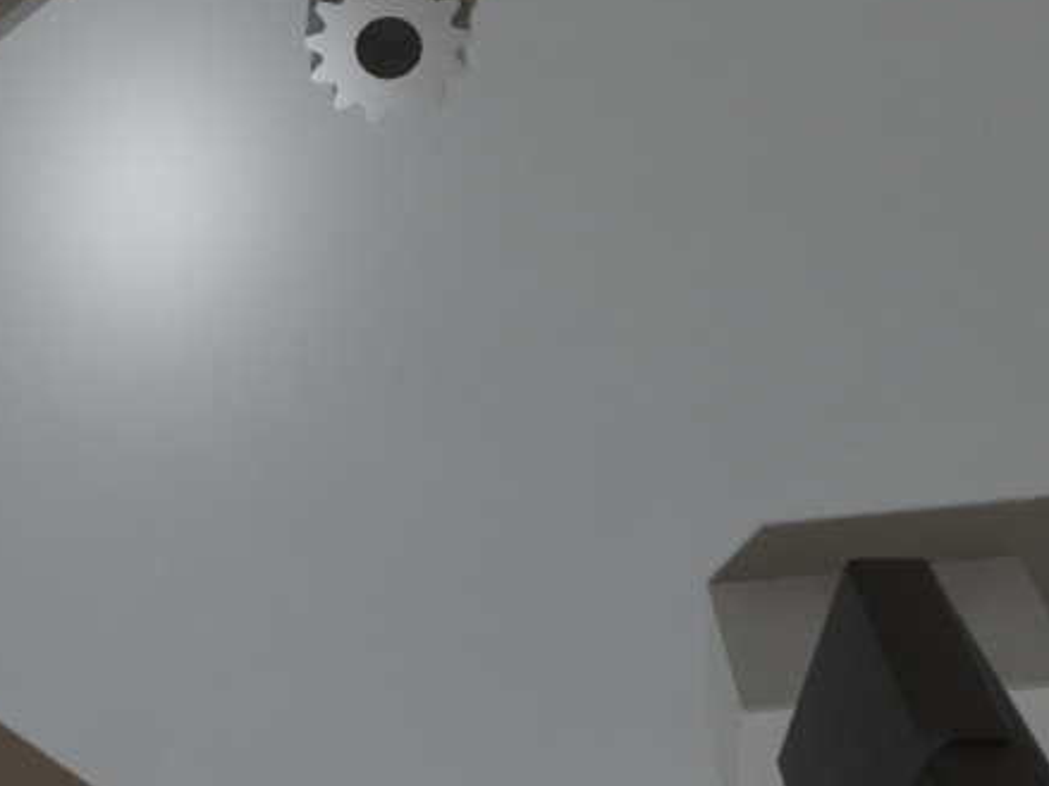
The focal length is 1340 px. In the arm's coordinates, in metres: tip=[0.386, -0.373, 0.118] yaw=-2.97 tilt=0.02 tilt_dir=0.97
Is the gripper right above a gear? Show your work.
Gear: pixel (405, 58)
Where the gripper would land: (331, 53)
Offset right in the image ≈ 0.011 m
Offset up in the image ≈ -0.003 m
Image right, in the arm's axes = (cos(yaw), sin(yaw)) = (cos(-2.97), sin(-2.97)) = (-0.985, -0.171)
Image up, in the arm's axes = (-sin(yaw), cos(yaw)) = (0.171, -0.985)
Move = offset right · image right + offset up · image up = 0.011 · (-0.985, -0.171) + (-0.003) · (0.171, -0.985) = (-0.011, 0.001) m
Target = tip + move = (0.386, -0.373) + (-0.011, 0.001) = (0.375, -0.372) m
Length of the move = √((-0.011)² + 0.001²) = 0.011 m
Lined up (within 0.02 m)? 0.011 < 0.02, so yes
